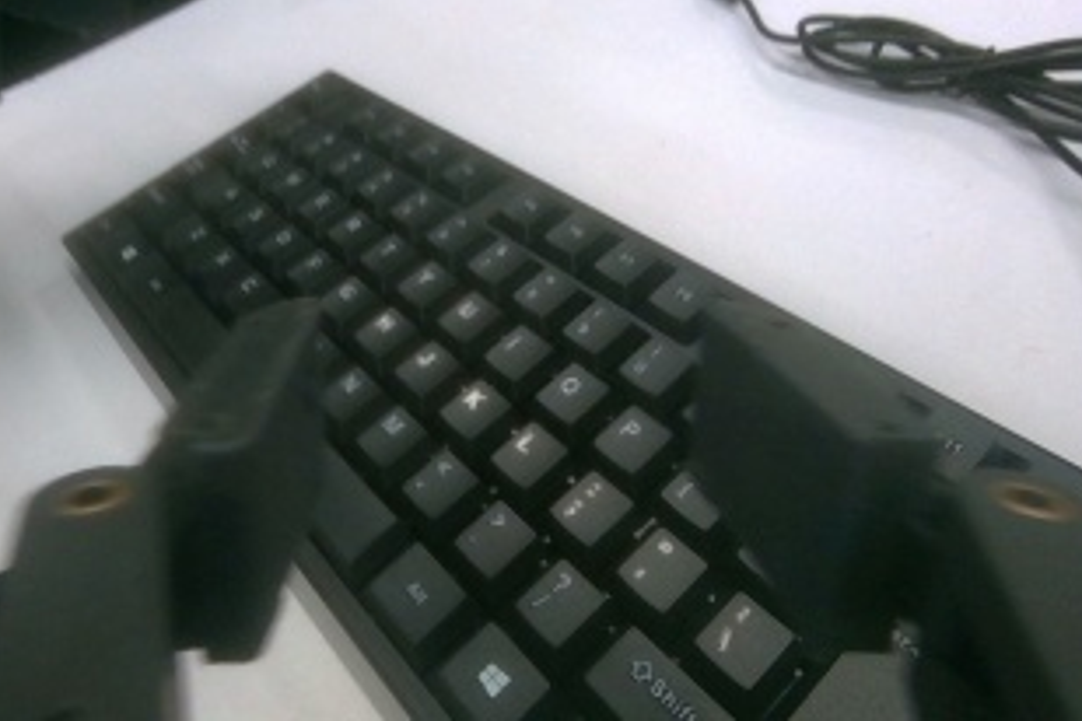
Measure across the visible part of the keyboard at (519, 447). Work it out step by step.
Actual span ≈ 12.5 cm
Edge pixels: (322, 593), (736, 288)
Span in the image = √((736 - 322)² + (593 - 288)²) = 514 px
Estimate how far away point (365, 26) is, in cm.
38.2
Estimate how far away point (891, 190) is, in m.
0.237
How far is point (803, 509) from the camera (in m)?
0.076
